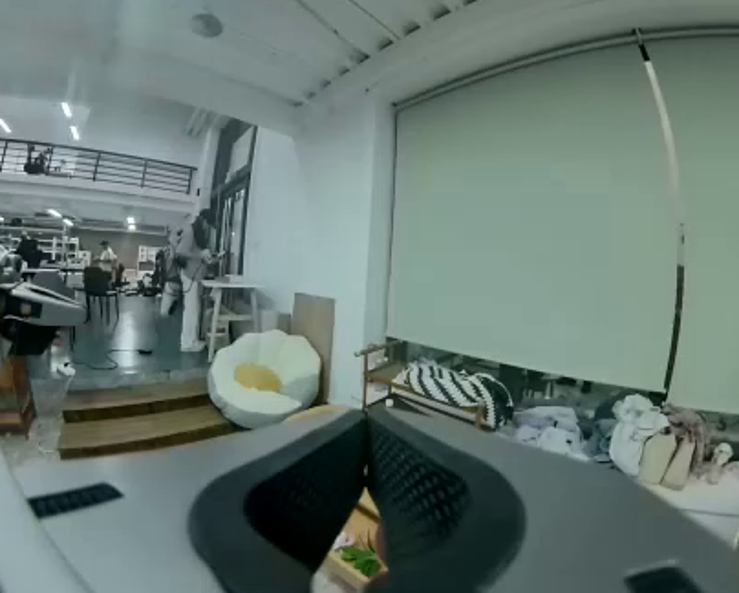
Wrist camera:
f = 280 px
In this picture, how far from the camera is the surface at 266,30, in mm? 1385 mm
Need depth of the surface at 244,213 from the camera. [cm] 384.7 cm
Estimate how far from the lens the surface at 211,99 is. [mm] 1885 mm
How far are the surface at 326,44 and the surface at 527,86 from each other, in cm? 145.2 cm
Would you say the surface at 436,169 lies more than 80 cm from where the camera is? yes
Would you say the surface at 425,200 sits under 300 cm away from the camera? yes
